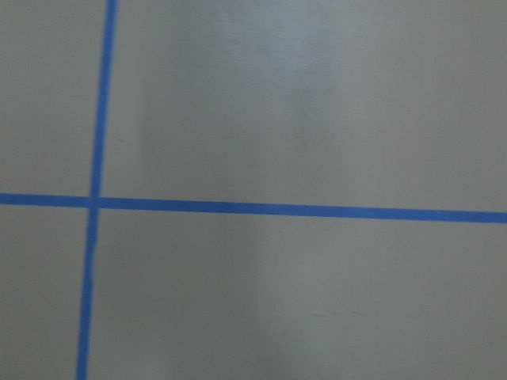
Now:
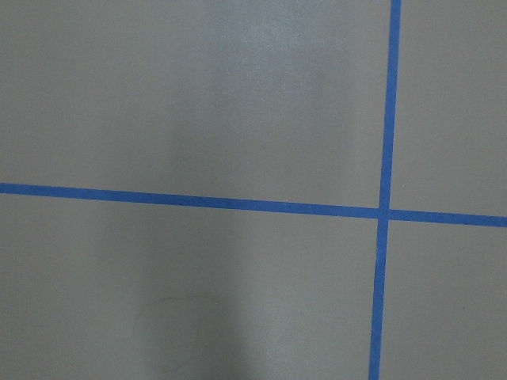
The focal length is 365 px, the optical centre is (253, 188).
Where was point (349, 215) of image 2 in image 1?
[490, 220]
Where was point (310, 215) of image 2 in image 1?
[448, 221]
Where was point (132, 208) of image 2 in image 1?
[257, 220]
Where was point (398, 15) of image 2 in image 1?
out of view
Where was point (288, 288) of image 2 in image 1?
[427, 300]
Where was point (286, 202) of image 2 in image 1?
[422, 208]
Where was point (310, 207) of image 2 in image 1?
[447, 213]
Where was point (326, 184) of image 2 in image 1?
[464, 188]
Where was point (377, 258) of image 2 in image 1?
out of view
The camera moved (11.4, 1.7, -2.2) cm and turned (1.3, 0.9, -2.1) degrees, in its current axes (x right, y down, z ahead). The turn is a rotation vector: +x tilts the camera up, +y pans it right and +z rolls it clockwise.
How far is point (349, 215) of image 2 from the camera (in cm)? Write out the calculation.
Same point in image 1: (490, 220)
Lens distortion: small
Corrected for the turn = (490, 220) rotated by (-1.3, -0.9, 2.1) degrees = (481, 237)
Shift in x = 481 − 349 = 132 px
Pixels from centre = 481 − 253 = 228 px
Depth = (focal length × move right − pixels from centre × move ahead) / shift = (365 × 11.4 − 228 × (-2.2)) / 132 = (4161 − (-501.6)) / 132 = 4662.6 / 132 = 35.3 cm
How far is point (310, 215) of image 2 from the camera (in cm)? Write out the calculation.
Same point in image 1: (448, 221)
Lens distortion: small
Corrected for the turn = (448, 221) rotated by (-1.3, -0.9, 2.1) degrees = (440, 236)
Shift in x = 440 − 310 = 130 px
Pixels from centre = 440 − 253 = 187 px
Depth = (focal length × move right − pixels from centre × move ahead) / shift = (365 × 11.4 − 187 × (-2.2)) / 130 = (4161 − (-411.4)) / 130 = 4572.4 / 130 = 35.2 cm
